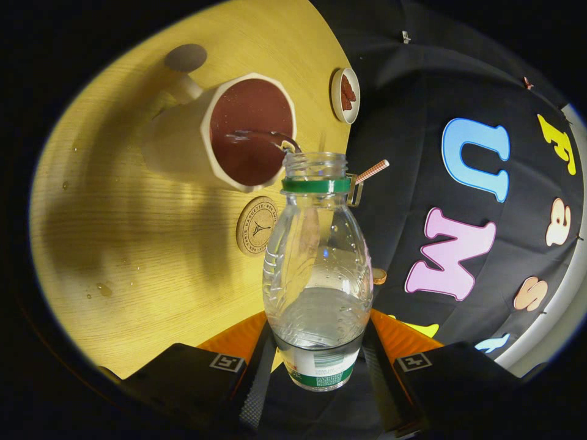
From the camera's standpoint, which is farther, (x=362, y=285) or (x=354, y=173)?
(x=354, y=173)

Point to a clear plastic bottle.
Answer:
[317,262]

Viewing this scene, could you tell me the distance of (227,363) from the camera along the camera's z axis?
6.3 cm

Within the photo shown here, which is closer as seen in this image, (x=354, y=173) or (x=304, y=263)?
(x=304, y=263)

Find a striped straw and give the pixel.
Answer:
(372,172)

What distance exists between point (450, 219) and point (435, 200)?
0.301 feet

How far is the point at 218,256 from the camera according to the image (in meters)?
0.237

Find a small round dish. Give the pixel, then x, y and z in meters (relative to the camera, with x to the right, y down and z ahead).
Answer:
[344,95], at (0.130, -0.424, 0.464)

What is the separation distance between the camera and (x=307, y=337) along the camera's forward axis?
0.087 m

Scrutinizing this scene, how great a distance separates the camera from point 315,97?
38.1cm

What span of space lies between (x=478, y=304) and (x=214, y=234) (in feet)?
2.993

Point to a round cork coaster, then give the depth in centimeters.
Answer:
(256,224), 28.9 centimeters

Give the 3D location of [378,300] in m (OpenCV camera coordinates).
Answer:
(0.313, 0.350, 0.650)

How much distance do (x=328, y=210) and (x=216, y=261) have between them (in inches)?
7.74

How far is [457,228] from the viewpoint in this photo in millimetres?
504

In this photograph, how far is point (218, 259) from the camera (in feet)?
0.779

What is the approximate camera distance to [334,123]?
1.638 ft

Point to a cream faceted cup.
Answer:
[219,131]

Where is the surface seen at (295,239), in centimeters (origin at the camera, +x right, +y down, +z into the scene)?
(0.1, 1.0, 8.8)

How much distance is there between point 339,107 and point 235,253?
1.568 feet

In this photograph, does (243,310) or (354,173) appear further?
(354,173)

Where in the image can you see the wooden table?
[128,244]

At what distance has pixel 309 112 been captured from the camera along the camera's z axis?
14.82 inches
